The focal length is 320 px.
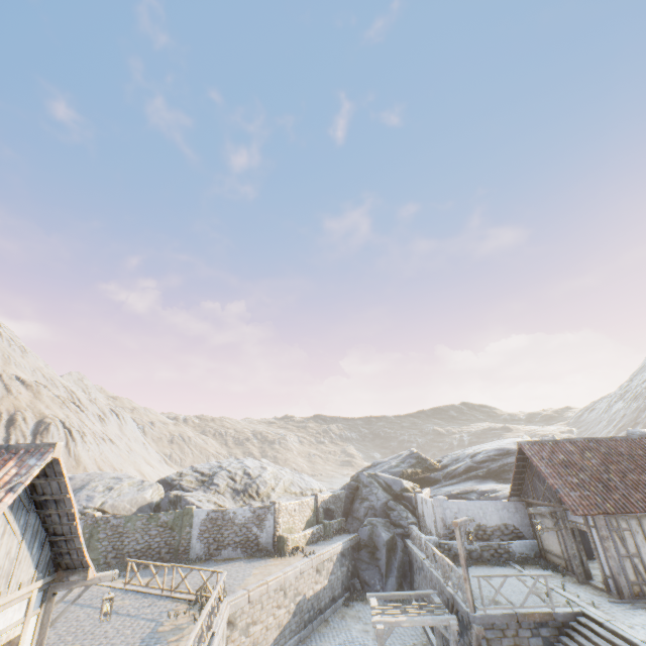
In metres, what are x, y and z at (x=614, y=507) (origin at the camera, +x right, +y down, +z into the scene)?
(12.28, 7.77, 13.62)

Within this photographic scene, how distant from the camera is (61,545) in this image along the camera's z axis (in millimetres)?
8086

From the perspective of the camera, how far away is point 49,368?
78812 millimetres

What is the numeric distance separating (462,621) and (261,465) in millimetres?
26518

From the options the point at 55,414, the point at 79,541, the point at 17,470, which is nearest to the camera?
the point at 17,470

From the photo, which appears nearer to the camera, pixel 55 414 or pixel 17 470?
pixel 17 470

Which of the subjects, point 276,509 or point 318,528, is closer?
point 276,509

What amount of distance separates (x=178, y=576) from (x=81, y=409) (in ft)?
190

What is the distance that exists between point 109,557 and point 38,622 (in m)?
16.9

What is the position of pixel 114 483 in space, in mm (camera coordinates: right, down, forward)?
(-17333, 13388, 26859)

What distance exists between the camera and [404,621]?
12367 millimetres

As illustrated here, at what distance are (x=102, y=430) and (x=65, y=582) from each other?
64.8 meters

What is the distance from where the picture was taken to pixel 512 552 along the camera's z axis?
1795cm

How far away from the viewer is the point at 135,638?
1162 cm

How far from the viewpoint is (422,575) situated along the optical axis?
19750 mm

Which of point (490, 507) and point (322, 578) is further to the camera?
point (322, 578)

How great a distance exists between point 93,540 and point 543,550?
27326 mm

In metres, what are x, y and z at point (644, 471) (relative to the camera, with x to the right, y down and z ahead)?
(15.09, 6.99, 15.16)

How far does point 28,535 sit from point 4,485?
7.40 feet

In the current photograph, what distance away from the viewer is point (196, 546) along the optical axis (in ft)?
71.5

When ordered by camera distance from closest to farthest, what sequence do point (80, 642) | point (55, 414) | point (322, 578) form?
point (80, 642), point (322, 578), point (55, 414)

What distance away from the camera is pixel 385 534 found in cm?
2505

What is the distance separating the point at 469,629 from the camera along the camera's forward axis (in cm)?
1237
